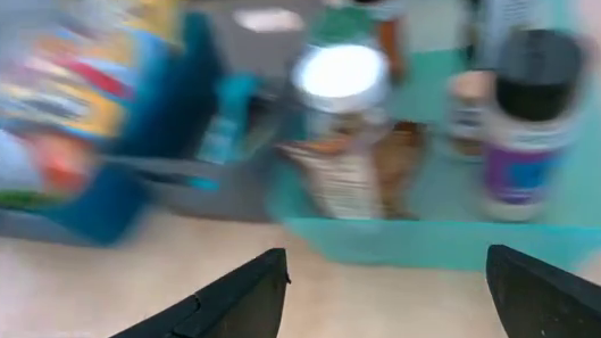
Query: In the direction the gripper is pointing, how far off is the white lid near (341, 72)? I need it in meters.
Result: Around 0.111 metres.
Query: How much reach is still needed along the approach axis to get level with the black cap near (537, 79)? I need it in meters.
Result: Around 0.070 metres.
Query: Relative to the gripper, how far over to the left or right is the white lid near (341, 72)? I need it in meters.
Result: Left by 0.015 metres.
Query: How far laterally do the gripper fingers have to travel to be aligned with the black cap near (537, 79)? I need it in meters.
Result: Right by 0.071 metres.
Query: In the wrist cam, what up/down offset separates the end effector's pointing axis from the white lid near (341, 72)? I need it in meters.
Result: Up by 0.049 metres.
